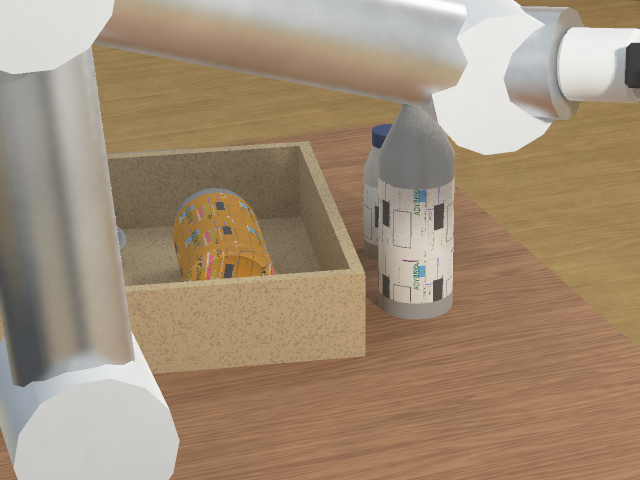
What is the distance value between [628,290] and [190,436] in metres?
1.866

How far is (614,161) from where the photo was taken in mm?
3824

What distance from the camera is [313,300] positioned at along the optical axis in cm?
163.1

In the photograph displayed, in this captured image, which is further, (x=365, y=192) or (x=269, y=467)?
(x=365, y=192)

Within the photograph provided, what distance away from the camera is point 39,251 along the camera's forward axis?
1.158 meters

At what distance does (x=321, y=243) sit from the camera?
179.0cm

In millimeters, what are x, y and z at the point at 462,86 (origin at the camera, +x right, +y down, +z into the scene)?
(95, -103, 1351)

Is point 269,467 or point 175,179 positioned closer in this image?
point 269,467

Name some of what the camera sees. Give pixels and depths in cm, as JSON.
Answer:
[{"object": "jar", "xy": [219, 238], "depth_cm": 168.4}]

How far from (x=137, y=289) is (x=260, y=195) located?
321 mm

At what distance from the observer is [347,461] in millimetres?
1503

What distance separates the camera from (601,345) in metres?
1.672

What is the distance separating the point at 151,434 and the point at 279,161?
2.348 ft

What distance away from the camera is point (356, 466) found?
1496 mm

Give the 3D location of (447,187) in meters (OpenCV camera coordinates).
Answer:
(0.106, -0.044, 1.684)

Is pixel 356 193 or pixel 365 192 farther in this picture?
pixel 356 193

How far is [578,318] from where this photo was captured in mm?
1718

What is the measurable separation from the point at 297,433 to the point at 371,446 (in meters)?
0.060
